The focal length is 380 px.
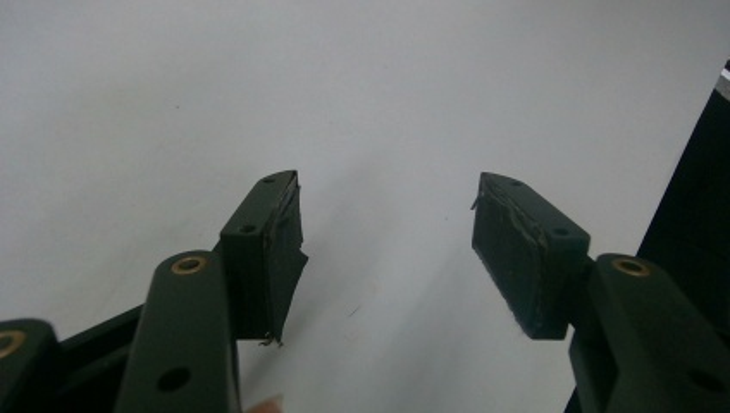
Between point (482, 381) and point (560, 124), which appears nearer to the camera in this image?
point (482, 381)

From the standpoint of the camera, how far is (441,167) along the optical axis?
16.7 cm

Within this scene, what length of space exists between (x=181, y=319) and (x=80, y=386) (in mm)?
20

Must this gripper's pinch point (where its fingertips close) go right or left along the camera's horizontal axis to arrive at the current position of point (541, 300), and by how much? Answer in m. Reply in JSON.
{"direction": "right", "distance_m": 0.032}

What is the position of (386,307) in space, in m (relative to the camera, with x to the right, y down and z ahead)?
(0.008, 0.038, 0.141)

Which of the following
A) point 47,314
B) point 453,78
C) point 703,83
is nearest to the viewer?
point 47,314

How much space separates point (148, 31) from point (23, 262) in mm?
100

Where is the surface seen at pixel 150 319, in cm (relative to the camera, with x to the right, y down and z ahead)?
(-3.5, 1.8, 6.1)

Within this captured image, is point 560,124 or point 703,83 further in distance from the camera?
point 703,83

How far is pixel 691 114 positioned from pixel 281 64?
234mm

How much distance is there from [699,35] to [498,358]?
260mm

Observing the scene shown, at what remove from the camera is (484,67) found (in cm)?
19.2

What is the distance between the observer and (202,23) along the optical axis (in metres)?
0.163

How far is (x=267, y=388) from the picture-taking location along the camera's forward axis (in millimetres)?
123

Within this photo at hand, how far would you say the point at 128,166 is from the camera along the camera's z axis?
0.447 ft

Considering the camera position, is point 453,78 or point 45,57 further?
point 453,78

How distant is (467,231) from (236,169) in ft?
0.320

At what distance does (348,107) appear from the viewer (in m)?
0.166

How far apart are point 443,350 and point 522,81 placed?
142 millimetres

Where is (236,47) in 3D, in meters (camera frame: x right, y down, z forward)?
(-0.056, -0.070, 0.163)

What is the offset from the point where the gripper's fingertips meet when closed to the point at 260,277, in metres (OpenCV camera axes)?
(-0.027, 0.020, -0.029)

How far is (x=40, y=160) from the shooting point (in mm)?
130

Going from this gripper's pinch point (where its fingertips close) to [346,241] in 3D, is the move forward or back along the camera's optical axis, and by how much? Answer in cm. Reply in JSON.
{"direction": "forward", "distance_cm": 3.8}

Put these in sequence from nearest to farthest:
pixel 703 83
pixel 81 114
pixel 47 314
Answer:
pixel 47 314 → pixel 81 114 → pixel 703 83

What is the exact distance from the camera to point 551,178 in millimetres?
179

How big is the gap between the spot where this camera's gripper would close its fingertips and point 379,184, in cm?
4.9

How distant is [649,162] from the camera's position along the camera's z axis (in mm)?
197
